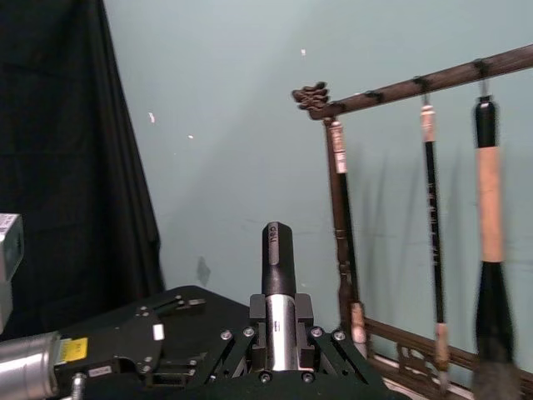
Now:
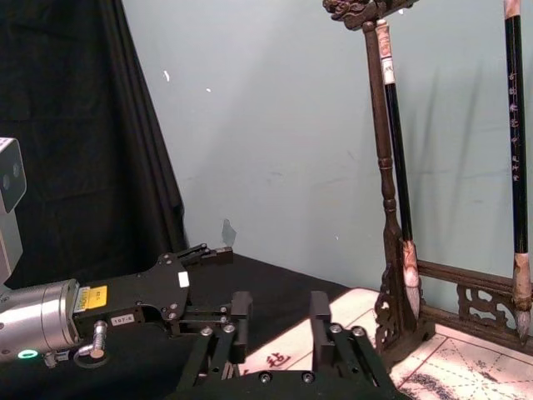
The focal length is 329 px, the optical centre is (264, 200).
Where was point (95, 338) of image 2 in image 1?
[73, 390]
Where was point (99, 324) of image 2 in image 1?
[78, 376]
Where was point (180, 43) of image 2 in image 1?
[166, 91]
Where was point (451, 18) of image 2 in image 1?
[398, 112]
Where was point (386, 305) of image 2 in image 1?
hidden
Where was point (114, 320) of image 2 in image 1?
[92, 372]
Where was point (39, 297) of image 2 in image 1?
[23, 351]
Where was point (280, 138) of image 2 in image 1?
[254, 189]
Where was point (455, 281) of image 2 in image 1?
[394, 340]
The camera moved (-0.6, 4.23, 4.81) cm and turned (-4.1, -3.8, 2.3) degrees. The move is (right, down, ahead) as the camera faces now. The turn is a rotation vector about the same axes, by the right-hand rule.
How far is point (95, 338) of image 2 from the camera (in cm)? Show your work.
In image 1: (73, 390)
Lens distortion: small
Without the rotation = (73, 390) rotated by (4.1, 3.8, -2.3) degrees = (114, 361)
Parallax in y = 361 - 338 = 23 px
Pixels from centre = 361 - 200 = 161 px
Depth = (focal length * move down - pixels from centre * move ahead) / parallax = (329 * 4.23 - 161 * 4.81) / 23 = (1391.67 - 774.41) / 23 = 617.26 / 23 = 26.8 cm
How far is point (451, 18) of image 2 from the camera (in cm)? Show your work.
In image 1: (398, 112)
Lens distortion: small
Without the rotation = (398, 112) rotated by (4.1, 3.8, -2.3) degrees = (423, 77)
Parallax in y = 77 - 18 = 59 px
Pixels from centre = 77 - 200 = -123 px
Depth = (focal length * move down - pixels from centre * move ahead) / parallax = (329 * 4.23 - (-123) * 4.81) / 59 = (1391.67 - (-591.63)) / 59 = 1983.3 / 59 = 33.6 cm
